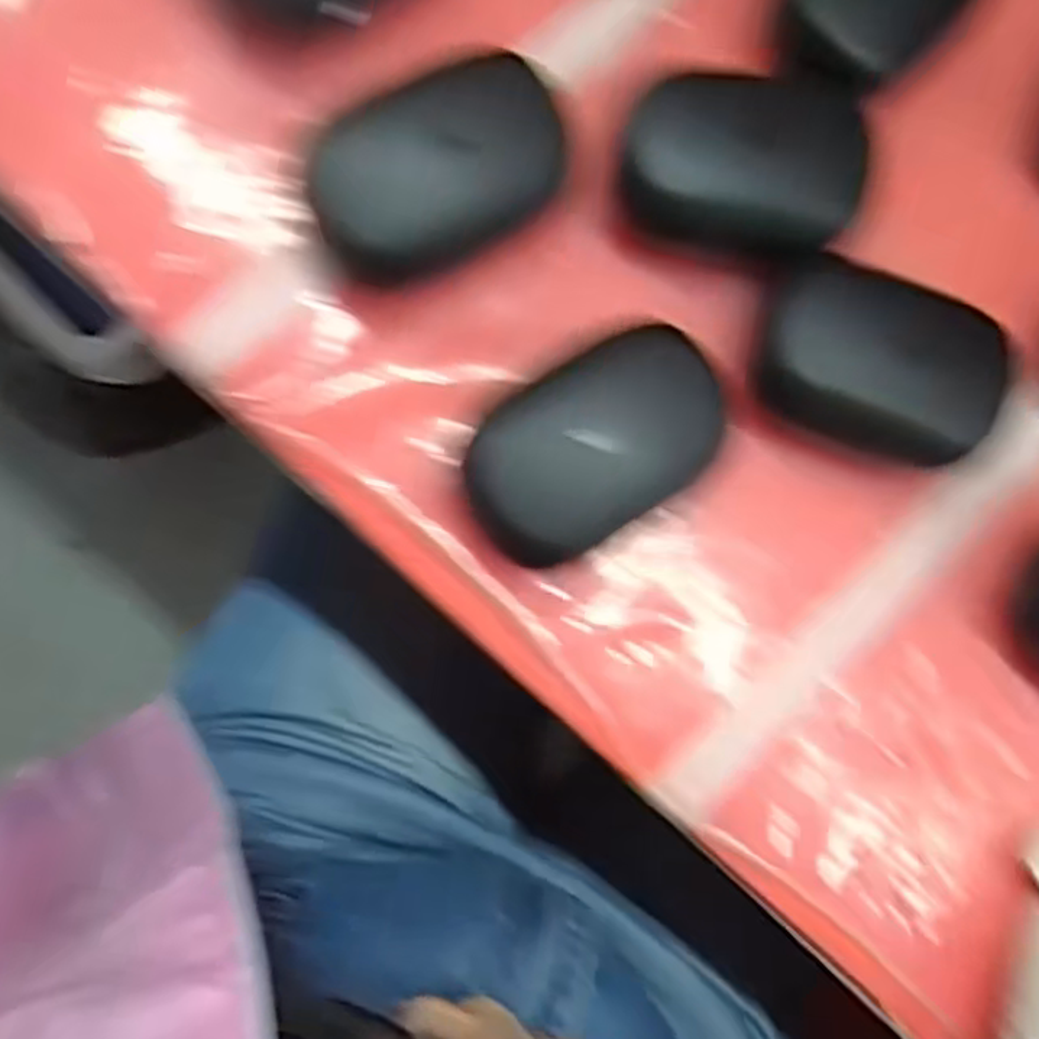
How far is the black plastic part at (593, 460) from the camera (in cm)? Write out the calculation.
Opposite edges: (476, 521), (711, 366)
Physical size ≈ 8.7 cm
Size in pixels = √((711 - 476)² + (521 - 366)²) = 282 px
Focal length ≈ 930 px
Distance from the camera = focal length × physical size / size in pixels = 930 × 8.7 / 282 = 28.7 cm
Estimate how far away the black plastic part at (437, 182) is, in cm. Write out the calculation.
Opposite edges: (317, 224), (560, 115)
Physical size ≈ 8.1 cm
Size in pixels = √((560 - 317)² + (224 - 115)²) = 266 px
Distance from the camera = focal length × physical size / size in pixels = 930 × 8.1 / 266 = 28.3 cm
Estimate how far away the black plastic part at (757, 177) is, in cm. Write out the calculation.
Opposite edges: (619, 166), (867, 166)
Physical size ≈ 8.0 cm
Size in pixels = 867 - 619 = 248 px
Distance from the camera = focal length × physical size / size in pixels = 930 × 8.0 / 248 = 30.0 cm
